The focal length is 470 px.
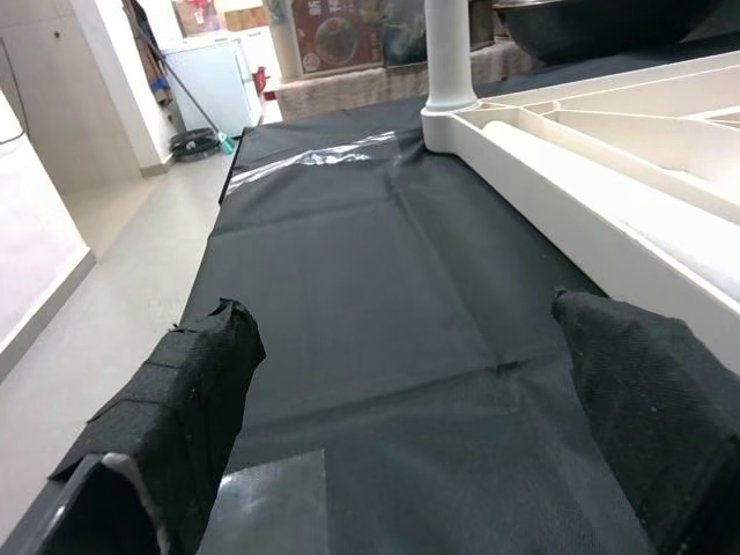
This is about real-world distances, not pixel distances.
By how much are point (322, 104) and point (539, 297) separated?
3.063ft

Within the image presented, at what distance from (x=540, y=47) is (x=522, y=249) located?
2.272 feet

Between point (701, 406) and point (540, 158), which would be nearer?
point (701, 406)

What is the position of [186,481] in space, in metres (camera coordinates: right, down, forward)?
(-0.028, 0.030, 0.070)

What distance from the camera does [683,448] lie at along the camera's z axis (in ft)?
0.210

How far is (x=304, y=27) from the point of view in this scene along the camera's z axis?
100.2cm

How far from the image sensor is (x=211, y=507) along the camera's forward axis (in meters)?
0.079

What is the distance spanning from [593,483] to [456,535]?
0.045 meters

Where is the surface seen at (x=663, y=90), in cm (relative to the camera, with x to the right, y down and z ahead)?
(23.9, -15.7, 39.8)

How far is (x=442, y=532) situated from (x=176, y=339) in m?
0.100

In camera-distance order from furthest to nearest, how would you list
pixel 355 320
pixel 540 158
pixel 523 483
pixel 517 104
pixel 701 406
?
pixel 517 104 → pixel 540 158 → pixel 355 320 → pixel 523 483 → pixel 701 406

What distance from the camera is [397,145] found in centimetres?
46.2

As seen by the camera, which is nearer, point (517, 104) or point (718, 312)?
point (718, 312)

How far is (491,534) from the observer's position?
0.441ft

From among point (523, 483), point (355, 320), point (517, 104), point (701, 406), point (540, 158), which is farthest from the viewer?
point (517, 104)

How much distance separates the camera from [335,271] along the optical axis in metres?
0.273

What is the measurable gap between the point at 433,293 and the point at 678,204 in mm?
114

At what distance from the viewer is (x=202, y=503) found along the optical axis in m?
0.076

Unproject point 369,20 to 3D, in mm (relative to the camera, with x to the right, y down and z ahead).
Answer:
(-16, -546, 1002)

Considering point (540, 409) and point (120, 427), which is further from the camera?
point (540, 409)

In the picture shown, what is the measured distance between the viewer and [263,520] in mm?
148

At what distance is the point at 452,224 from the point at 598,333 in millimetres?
221

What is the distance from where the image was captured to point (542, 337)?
0.201 metres
